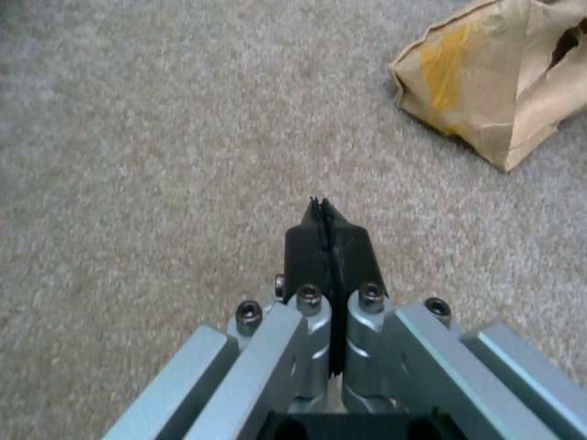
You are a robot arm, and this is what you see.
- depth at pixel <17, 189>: 6.6in
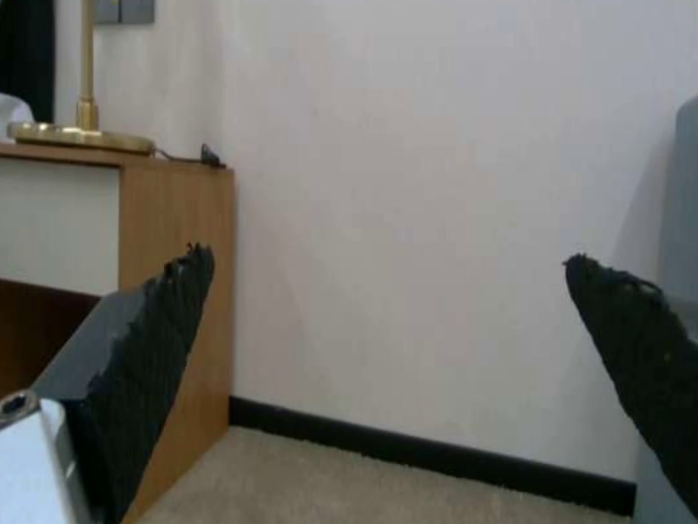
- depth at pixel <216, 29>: 37.1in
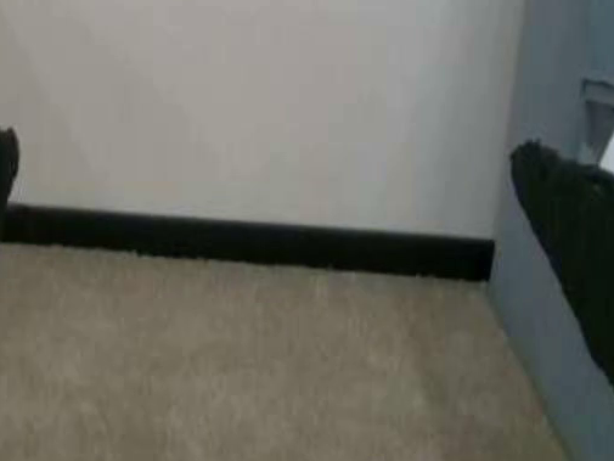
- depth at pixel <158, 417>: 24.7in
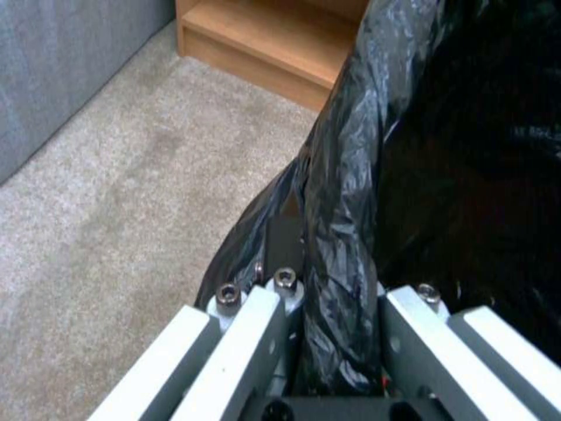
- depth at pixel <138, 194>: 17.3in
